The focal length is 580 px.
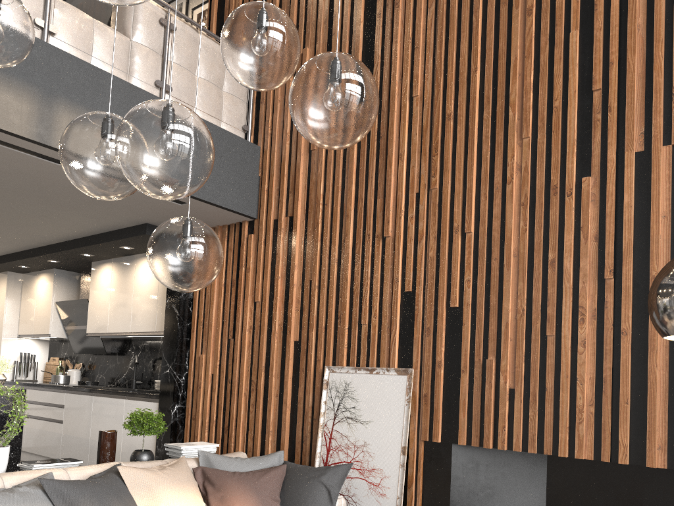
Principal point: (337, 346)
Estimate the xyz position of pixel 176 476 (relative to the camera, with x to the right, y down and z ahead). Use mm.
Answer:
(-918, 739, 3300)

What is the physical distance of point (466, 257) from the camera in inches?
139

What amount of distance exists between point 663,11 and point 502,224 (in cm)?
129

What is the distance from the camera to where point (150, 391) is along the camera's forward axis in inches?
240

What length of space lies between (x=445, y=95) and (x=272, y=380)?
235 centimetres

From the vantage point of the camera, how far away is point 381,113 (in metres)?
4.02

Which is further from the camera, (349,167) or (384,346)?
(349,167)

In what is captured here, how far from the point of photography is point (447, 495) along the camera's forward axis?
3.53 m

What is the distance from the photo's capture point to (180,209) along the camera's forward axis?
4.59 m

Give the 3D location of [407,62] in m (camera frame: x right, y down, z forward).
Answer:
(0.48, -1.92, 3.91)

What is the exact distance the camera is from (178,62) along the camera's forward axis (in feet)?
13.8

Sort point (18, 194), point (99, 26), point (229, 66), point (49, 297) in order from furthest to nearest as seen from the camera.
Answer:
point (49, 297) > point (18, 194) > point (99, 26) > point (229, 66)

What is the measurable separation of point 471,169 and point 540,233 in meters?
0.62

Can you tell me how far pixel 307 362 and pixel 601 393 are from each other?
2.03m

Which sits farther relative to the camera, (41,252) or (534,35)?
(41,252)

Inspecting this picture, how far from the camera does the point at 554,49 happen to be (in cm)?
332

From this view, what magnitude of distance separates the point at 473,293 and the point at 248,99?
2779 mm

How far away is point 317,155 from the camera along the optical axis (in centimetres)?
437

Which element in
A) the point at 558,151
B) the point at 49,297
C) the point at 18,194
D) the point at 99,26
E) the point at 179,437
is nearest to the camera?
the point at 558,151

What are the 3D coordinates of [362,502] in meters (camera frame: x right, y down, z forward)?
(0.17, 1.01, 3.75)

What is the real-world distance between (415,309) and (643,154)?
1512 mm

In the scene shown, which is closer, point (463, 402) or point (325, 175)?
point (463, 402)

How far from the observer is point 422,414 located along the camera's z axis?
3.63m
